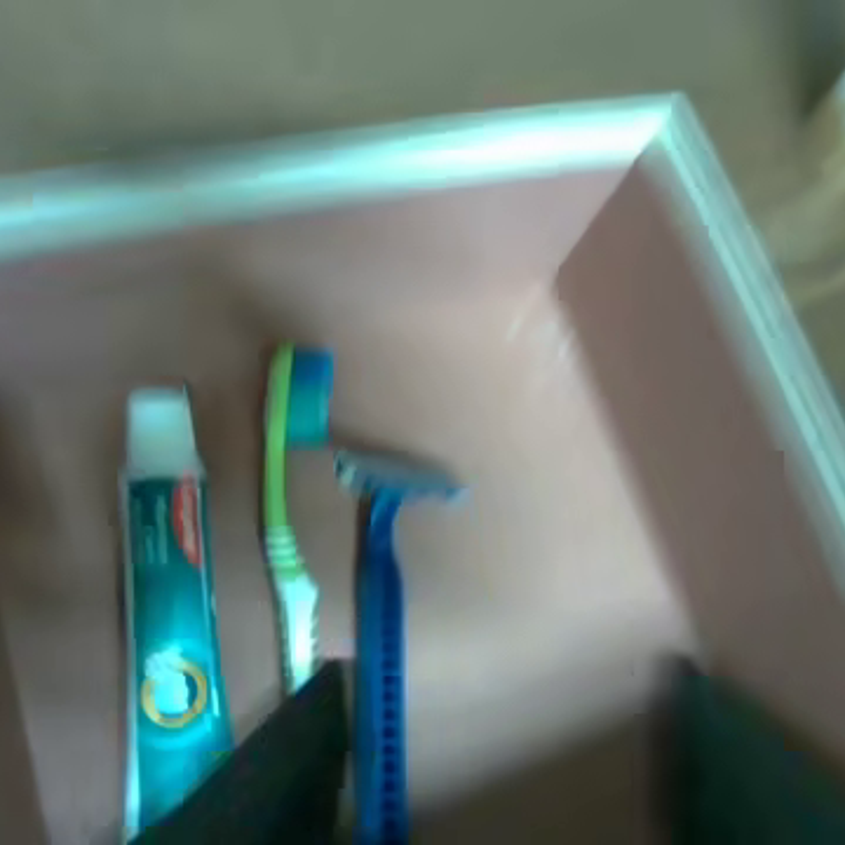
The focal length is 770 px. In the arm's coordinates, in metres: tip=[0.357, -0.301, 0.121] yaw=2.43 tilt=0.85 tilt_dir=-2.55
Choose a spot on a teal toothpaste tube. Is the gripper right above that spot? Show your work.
Teal toothpaste tube: pixel (179, 714)
Going straight down, the gripper lands at: (348, 697)
Error right in the picture ~ -0.043 m
Error up in the picture ~ -0.005 m
Picture right, in the arm's axes = (cos(yaw), sin(yaw)) = (cos(2.43), sin(2.43)) = (-0.757, 0.653)
Picture up, in the arm's axes = (-sin(yaw), cos(yaw)) = (-0.653, -0.757)
Move = error right * picture right + error up * picture up = -0.043 * (-0.757, 0.653) + (-0.005) * (-0.653, -0.757) = (0.036, -0.024) m
Target = tip + move = (0.357, -0.301) + (0.036, -0.024) = (0.393, -0.325) m
Length of the move = sqrt(0.036**2 + (-0.024)**2) = 0.043 m
Lined up (within 0.02 m)? 0.043 >= 0.02, so no
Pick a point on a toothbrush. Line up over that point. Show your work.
Toothbrush: pixel (299, 397)
Going straight down, the gripper lands at: (348, 697)
Error right in the picture ~ -0.022 m
Error up in the picture ~ 0.082 m
Picture right, in the arm's axes = (cos(yaw), sin(yaw)) = (cos(2.43), sin(2.43)) = (-0.757, 0.653)
Picture up, in the arm's axes = (-sin(yaw), cos(yaw)) = (-0.653, -0.757)
Move = error right * picture right + error up * picture up = -0.022 * (-0.757, 0.653) + 0.082 * (-0.653, -0.757) = (-0.037, -0.076) m
Target = tip + move = (0.357, -0.301) + (-0.037, -0.076) = (0.320, -0.377) m
Length of the move = sqrt((-0.037)**2 + (-0.076)**2) = 0.085 m
Lined up already (within 0.02 m)? 0.085 >= 0.02, so no
